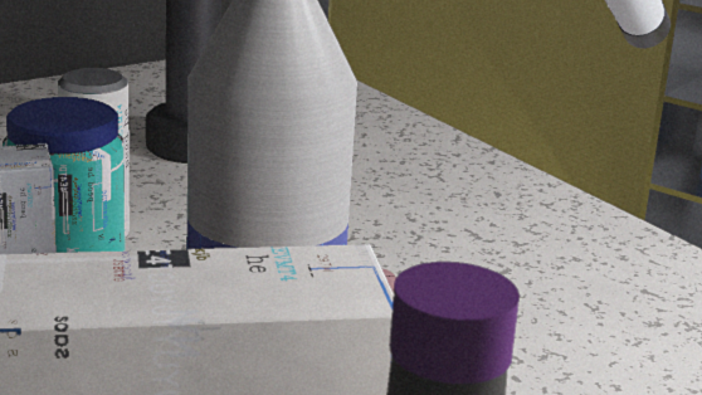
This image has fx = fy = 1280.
So how far away from us is pixel (28, 91) in this picture (centimeters)? Digits only. 132.0
Which of these is closer to the viewer: pixel (384, 394) or pixel (466, 384)? pixel (466, 384)
Distance of pixel (16, 8) from the lens (centimeters)? Digits only. 131.6
Distance from camera: which is greater, pixel (190, 111) or pixel (87, 88)? pixel (87, 88)
dist pixel (87, 88) to pixel (384, 394) (centimeters)? Digits only. 51.2
dist pixel (28, 91) to pixel (190, 111) (centimeters)? Digits only. 71.8
